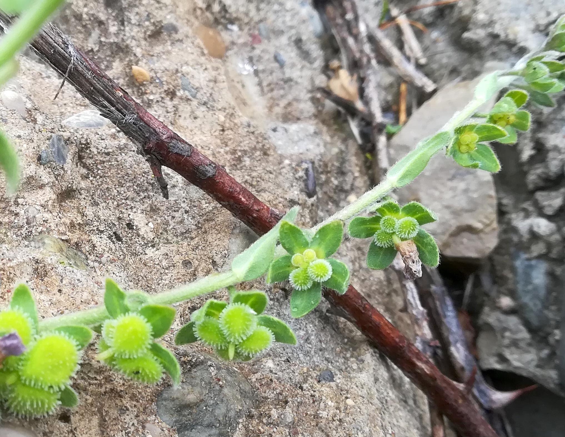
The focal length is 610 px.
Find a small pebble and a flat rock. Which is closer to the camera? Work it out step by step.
Small pebble: pixel (86, 120), depth ≈ 16.1 cm
Flat rock: pixel (450, 181), depth ≈ 19.1 cm
Compare the depths: 16.1 < 19.1
Closer to the camera: small pebble
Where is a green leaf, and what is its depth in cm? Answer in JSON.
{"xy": [260, 252], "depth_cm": 12.6}
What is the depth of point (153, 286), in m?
0.15
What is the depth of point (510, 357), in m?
0.19
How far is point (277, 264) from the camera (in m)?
0.13
